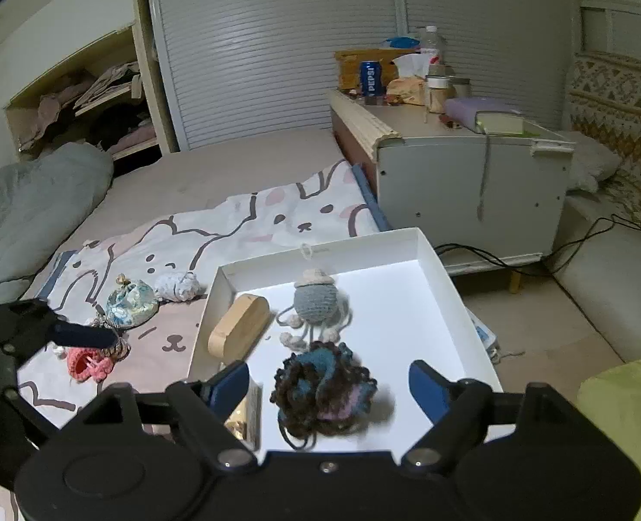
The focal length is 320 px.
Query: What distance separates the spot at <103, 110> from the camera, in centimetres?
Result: 120.8 centimetres
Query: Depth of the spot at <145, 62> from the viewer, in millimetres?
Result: 909 millimetres
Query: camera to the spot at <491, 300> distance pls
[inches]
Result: 25.5 inches
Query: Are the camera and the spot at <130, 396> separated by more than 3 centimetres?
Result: yes
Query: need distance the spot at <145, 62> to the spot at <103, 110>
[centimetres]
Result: 52.1 centimetres
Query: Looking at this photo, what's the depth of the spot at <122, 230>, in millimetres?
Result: 721 millimetres
